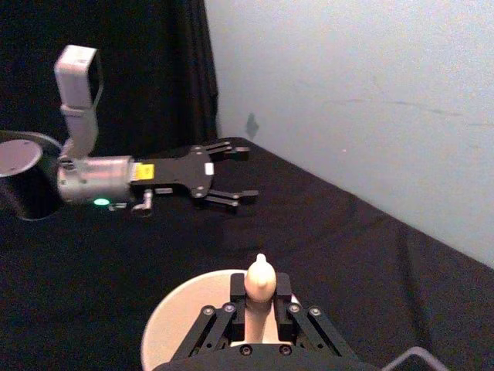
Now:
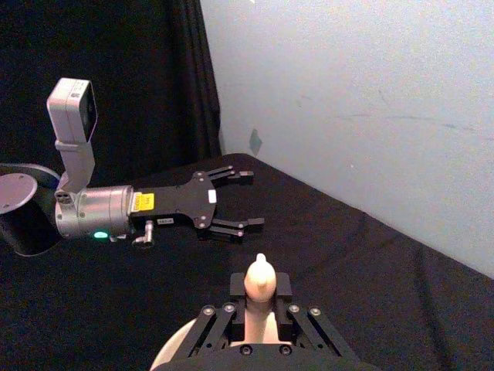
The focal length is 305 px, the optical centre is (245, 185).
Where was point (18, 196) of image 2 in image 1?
[23, 161]
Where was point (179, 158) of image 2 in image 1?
[176, 140]
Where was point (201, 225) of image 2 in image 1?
[198, 194]
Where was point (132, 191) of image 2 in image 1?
[132, 161]
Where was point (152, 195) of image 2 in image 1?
[152, 165]
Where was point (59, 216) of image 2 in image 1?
[63, 182]
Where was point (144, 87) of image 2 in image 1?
[143, 67]
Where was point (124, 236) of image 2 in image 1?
[123, 205]
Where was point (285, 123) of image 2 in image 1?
[282, 107]
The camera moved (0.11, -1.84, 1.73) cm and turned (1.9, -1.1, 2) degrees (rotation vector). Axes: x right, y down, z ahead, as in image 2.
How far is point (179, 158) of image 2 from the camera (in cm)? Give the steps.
Same point in image 1: (176, 140)
Lens distortion: small
With the camera's turn undone = (176, 140) rotated by (-1.9, 1.1, -2) degrees = (181, 153)
Shift in y = 153 - 158 = -5 px, too small to triangulate
Depth ≈ 100.3 cm
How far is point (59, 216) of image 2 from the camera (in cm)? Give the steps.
Same point in image 1: (63, 182)
Lens distortion: small
With the camera's turn undone = (63, 182) rotated by (-1.9, 1.1, -2) degrees = (71, 198)
Shift in y = 198 - 216 = -18 px
Pixels from centre = 198 - 185 = 13 px
Depth = (focal length · move down - pixels from centre · move ahead) / shift = (305 · (-1.84) - 13 · 1.73) / (-18) = (-561.2 - 22.49) / (-18) = -583.69 / (-18) = 32.4 cm
